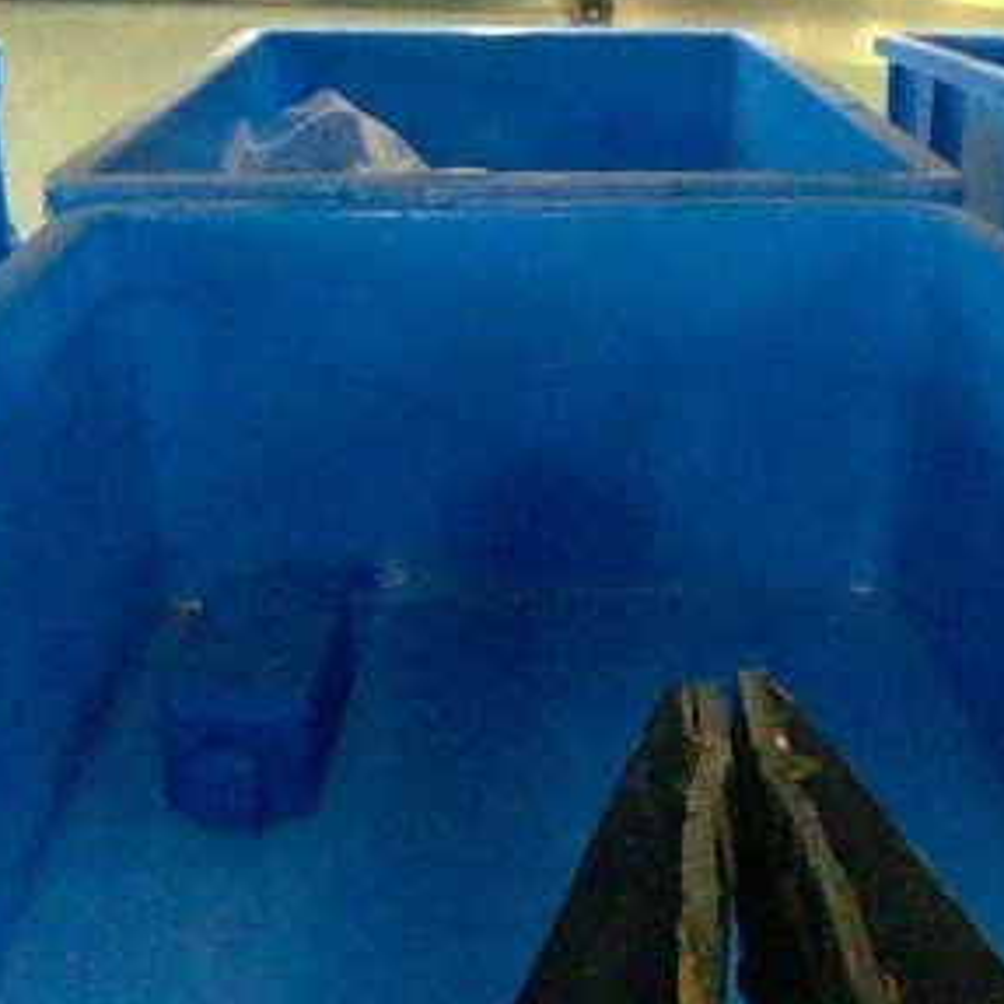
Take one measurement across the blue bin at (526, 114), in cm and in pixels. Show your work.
Real size ≈ 34.1 cm
Edge pixels: (137, 119), (864, 110)
Size in pixels = √((864 − 137)² + (119 − 110)²) = 727 px
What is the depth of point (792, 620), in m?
0.532
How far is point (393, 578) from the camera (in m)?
0.548
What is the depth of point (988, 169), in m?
0.789
